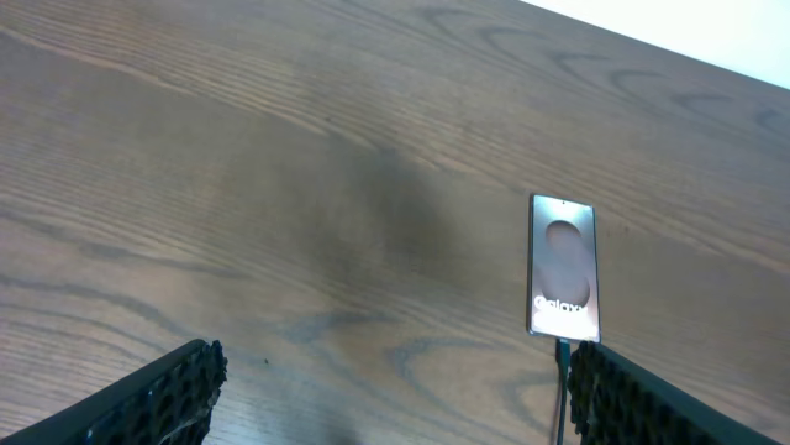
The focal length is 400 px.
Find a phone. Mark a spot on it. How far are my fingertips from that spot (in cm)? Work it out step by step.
Where the fingertips would meet: at (394, 365), depth ≈ 9.5 cm
Phone: at (563, 310), depth ≈ 41.8 cm
Forward = object depth - fingertip depth = 41.8 - 9.5 = 32.3 cm
Right of the fingertips ≈ 17.4 cm
Down from the fingertips ≈ 5.8 cm
Total distance = √(forward² + right² + down²) = √(32.3² + 17.4² + 5.8²) = 37.1 cm
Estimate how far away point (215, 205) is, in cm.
40.4
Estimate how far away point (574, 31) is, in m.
0.611
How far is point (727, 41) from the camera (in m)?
0.605
